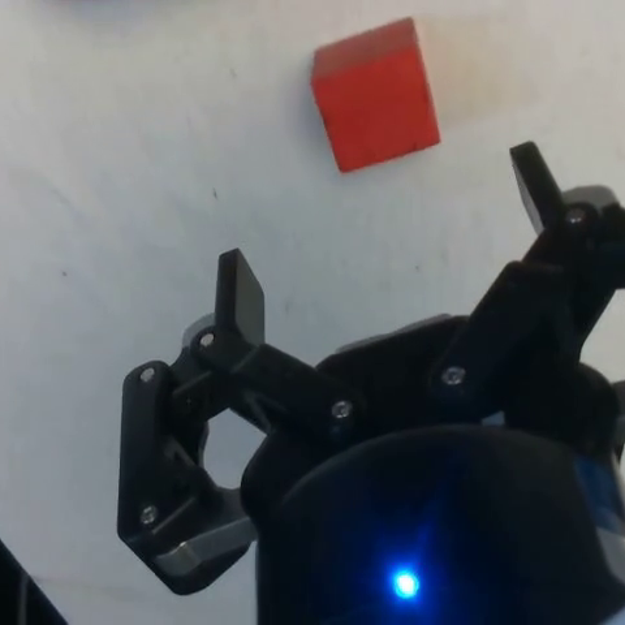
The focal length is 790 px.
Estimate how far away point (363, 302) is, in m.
0.481
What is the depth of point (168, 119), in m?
0.425
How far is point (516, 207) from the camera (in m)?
0.436
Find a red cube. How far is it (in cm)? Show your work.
Pixel: (375, 94)
Edges: (355, 35), (395, 158)
Size in pixels = sqrt((395 - 355)^2 + (158 - 35)^2) = 129 px
True size: about 6.4 cm
Depth = focal length * true size / size in pixels = 790 * 6.4 / 129 = 39.2 cm
